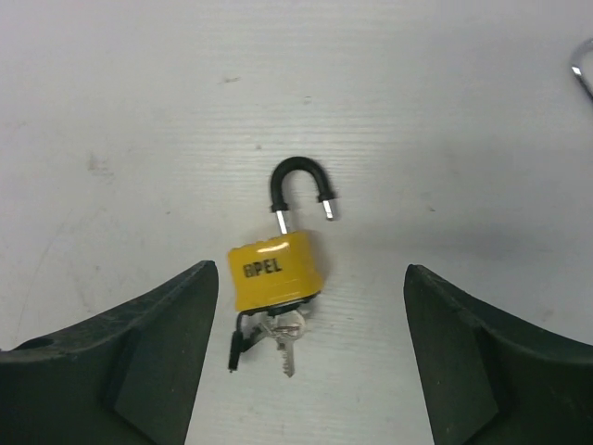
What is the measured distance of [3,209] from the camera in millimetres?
282

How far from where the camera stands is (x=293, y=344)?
9.78 inches

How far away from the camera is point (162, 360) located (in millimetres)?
97

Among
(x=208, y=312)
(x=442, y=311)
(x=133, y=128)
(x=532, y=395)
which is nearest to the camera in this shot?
(x=532, y=395)

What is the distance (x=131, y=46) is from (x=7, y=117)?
10.0 cm

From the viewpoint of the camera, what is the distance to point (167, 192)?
0.833 ft

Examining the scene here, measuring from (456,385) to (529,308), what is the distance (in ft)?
0.500

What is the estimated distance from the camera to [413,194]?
22.1 cm

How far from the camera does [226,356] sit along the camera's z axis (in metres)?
0.258

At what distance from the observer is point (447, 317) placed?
98 mm

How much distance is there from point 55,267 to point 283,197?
17.0 cm

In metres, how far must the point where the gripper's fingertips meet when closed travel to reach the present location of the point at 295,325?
0.093

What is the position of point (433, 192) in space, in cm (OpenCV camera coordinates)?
(7.6, -1.7, 21.9)

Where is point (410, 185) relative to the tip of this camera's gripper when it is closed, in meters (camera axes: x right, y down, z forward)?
(0.059, -0.038, 0.072)

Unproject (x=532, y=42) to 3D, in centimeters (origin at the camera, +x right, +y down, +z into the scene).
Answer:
(12.2, -9.3, 19.9)

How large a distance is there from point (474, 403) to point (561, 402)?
32 millimetres

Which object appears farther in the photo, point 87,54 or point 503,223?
point 87,54

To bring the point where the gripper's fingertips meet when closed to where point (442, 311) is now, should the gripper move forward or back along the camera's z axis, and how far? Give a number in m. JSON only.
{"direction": "back", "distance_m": 0.047}

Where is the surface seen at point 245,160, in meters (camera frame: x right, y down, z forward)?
(-0.030, -0.036, 0.240)

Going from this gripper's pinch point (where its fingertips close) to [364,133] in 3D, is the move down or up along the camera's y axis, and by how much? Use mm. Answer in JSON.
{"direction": "up", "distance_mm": 67}

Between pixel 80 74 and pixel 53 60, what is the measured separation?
0.021m

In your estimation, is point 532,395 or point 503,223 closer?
point 532,395

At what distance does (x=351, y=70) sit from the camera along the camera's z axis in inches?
8.69

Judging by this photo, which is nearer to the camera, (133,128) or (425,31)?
(425,31)

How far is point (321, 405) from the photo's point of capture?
248 millimetres

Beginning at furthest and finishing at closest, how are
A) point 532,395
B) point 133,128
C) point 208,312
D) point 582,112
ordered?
point 133,128
point 582,112
point 208,312
point 532,395

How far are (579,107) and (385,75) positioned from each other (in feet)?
0.331
